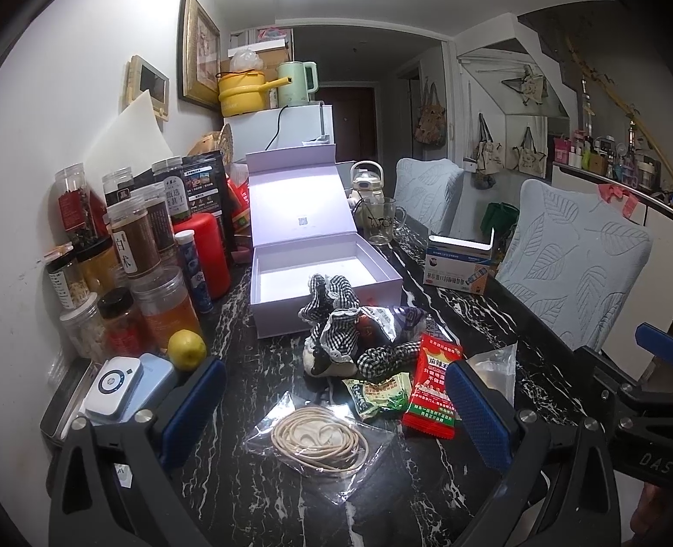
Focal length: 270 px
Between the point at (261, 485) and the blue-and-white carton at (458, 267), the one that comes first in depth is the point at (261, 485).
A straight line from the point at (179, 148) to the blue-and-white carton at (458, 267) would be 91 centimeters long.
Going straight from the point at (478, 437) to the lemon at (186, 350) covers 32 centimeters.
